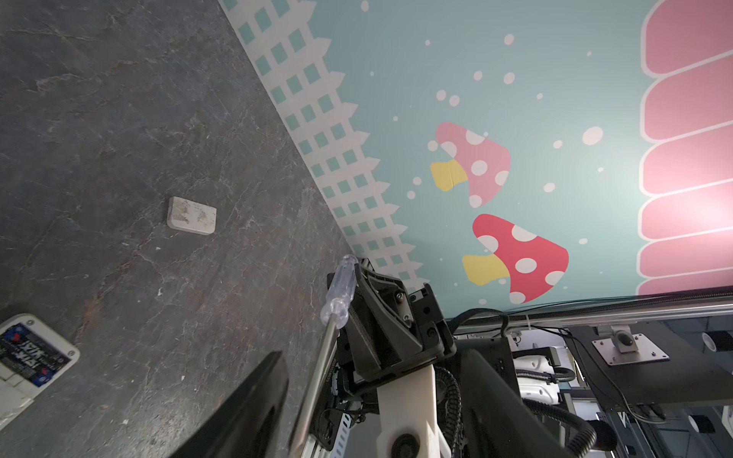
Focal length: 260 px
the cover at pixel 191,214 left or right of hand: Left.
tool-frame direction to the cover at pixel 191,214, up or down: Down.
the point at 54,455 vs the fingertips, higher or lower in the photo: Lower.
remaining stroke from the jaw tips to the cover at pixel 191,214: 24 cm.
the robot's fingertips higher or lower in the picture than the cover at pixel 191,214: Lower.
